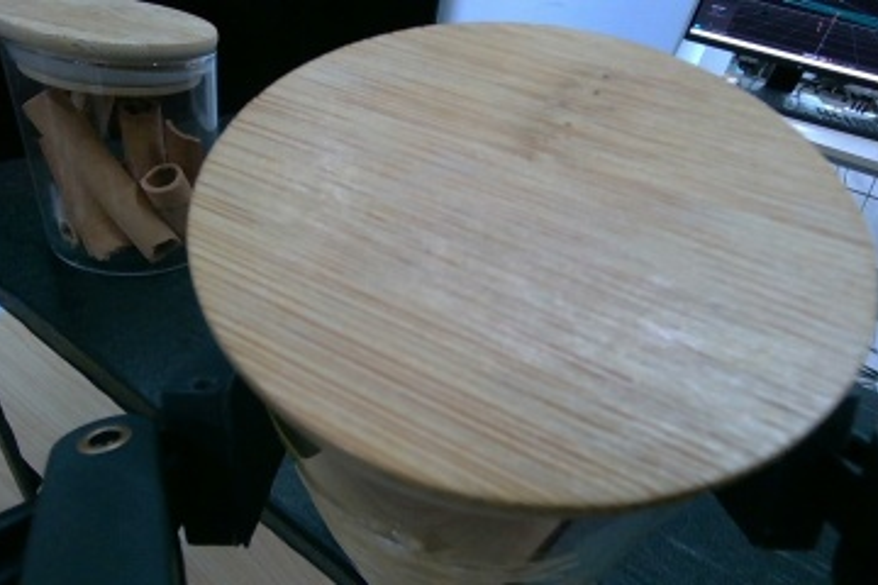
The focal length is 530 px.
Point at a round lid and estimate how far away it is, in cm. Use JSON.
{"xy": [537, 257], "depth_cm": 4.4}
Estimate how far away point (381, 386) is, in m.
0.038
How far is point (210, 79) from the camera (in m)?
0.192
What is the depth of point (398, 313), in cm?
4.1
